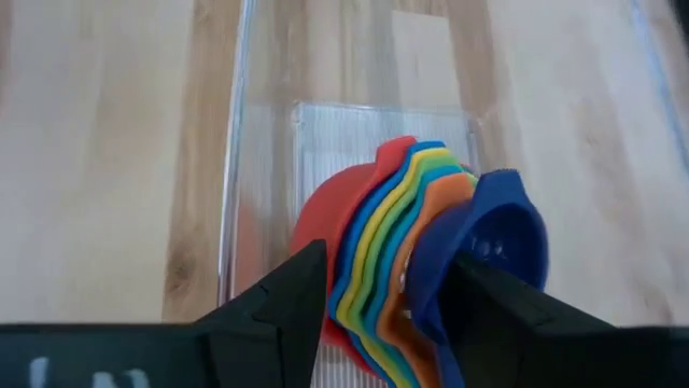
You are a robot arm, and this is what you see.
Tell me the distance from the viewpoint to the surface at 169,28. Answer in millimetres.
201 mm.
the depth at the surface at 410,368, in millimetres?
102 mm.
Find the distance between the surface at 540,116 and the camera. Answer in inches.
10 in.
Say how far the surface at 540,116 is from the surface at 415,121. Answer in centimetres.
10 cm.
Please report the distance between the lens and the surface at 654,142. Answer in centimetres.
26 cm.
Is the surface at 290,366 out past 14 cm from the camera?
No.
